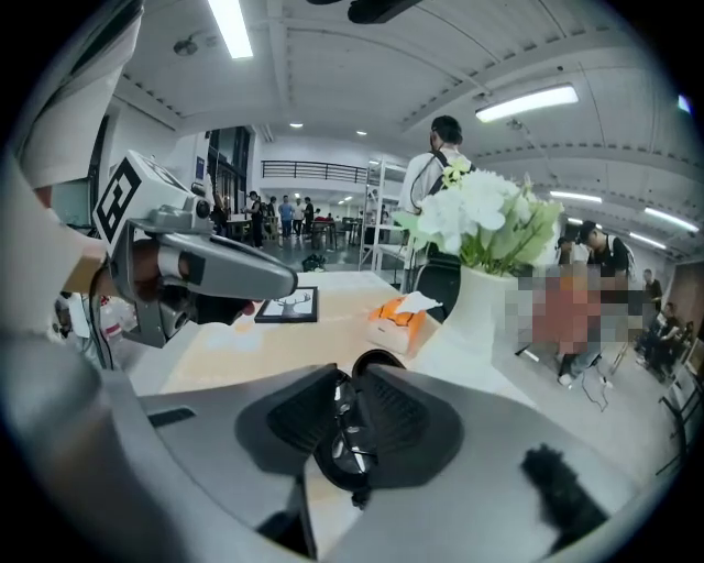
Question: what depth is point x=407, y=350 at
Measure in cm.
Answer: Looks like 30.0 cm.

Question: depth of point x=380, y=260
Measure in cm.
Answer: About 247.6 cm from the camera.

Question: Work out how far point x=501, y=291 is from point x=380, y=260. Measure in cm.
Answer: Close to 239.7 cm.

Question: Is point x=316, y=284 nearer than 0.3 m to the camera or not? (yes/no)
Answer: no

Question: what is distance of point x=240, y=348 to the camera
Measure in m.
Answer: The depth is 0.282 m.

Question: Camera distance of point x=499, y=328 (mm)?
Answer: 129 mm.

